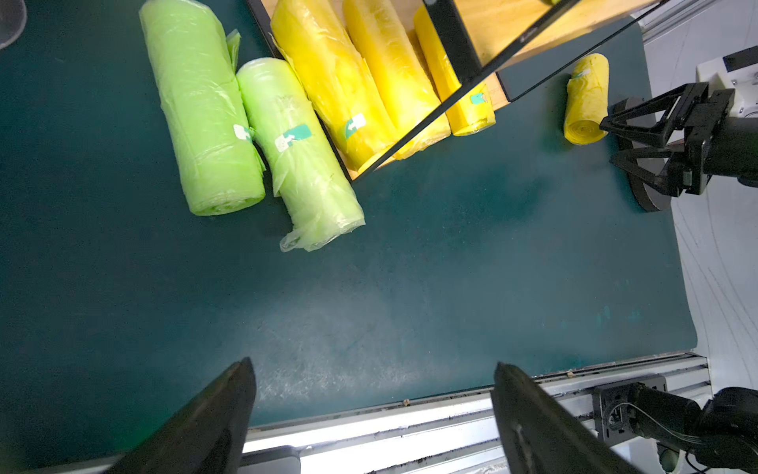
fingertips to the labelled yellow roll at (325,60) along approach axis: 0.177 m
Camera frame vertical offset sign from the gripper axis for the green roll at (190,53): up
jaw tips to the green roll at (190,53) forward along the gripper's pointing direction: 0.146 m
left/right shift for the labelled yellow roll at (325,60): 0.039 m to the left
EE-frame vertical error the labelled yellow roll at (325,60): 0.104 m up
L/R of the green roll at (190,53) w.r.t. gripper: left
